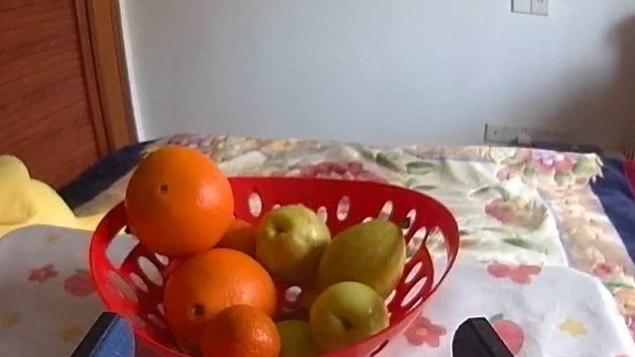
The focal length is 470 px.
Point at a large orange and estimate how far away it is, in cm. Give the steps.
Location: (180, 200)
Endpoints: (179, 147), (179, 256)
Size in pixels = 256 − 147 = 109 px
Actual size ≈ 7.5 cm
Depth = focal length × actual size / size in pixels = 470 × 7.5 / 109 = 32.3 cm
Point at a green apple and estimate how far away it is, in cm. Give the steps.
Location: (345, 314)
Endpoints: (310, 326), (382, 298)
Size in pixels = √((382 − 310)² + (326 − 298)²) = 77 px
Actual size ≈ 4.5 cm
Depth = focal length × actual size / size in pixels = 470 × 4.5 / 77 = 27.5 cm
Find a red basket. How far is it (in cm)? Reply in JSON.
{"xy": [133, 286], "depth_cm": 31.8}
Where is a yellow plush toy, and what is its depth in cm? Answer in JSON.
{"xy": [1, 200], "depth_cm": 69.2}
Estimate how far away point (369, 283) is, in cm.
30.6
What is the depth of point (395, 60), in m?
1.991
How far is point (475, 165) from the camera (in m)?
1.246
